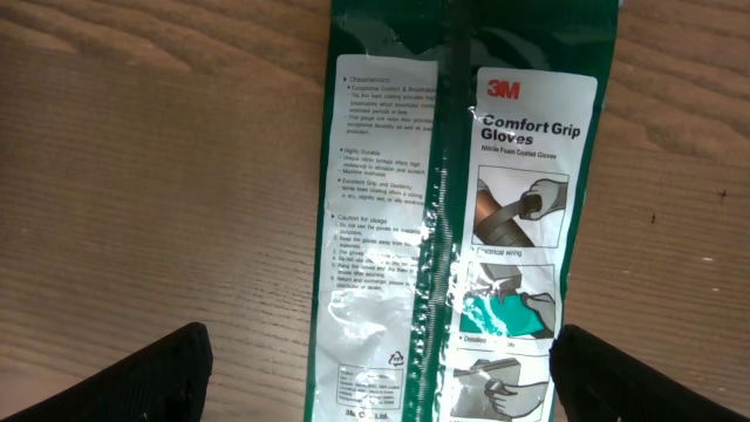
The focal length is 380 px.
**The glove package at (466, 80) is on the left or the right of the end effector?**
right

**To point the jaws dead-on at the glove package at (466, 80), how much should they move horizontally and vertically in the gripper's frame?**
right 4.3 cm, up 4.9 cm

